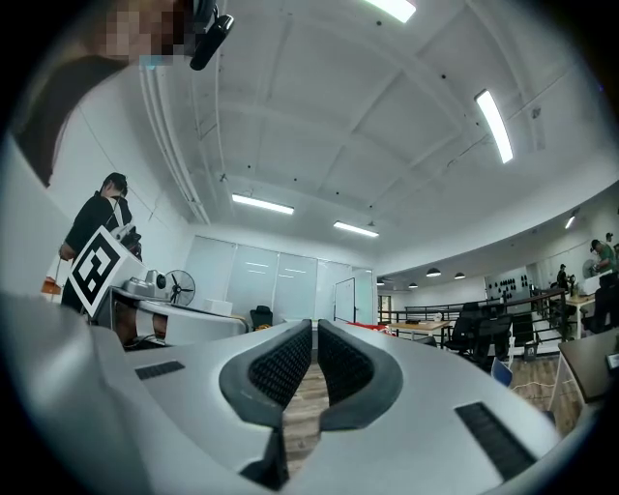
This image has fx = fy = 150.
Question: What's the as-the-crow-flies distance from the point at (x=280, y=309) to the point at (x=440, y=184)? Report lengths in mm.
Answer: 5126 millimetres.

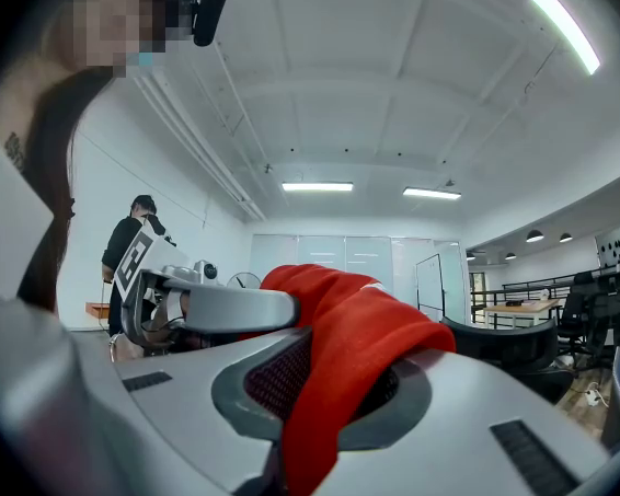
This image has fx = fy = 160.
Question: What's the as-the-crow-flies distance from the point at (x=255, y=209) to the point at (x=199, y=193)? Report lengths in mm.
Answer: 1209 millimetres.

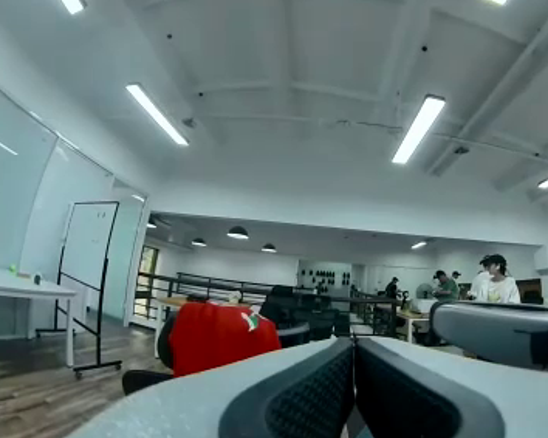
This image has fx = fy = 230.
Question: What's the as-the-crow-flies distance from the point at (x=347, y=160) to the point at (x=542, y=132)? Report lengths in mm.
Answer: 3609 millimetres.

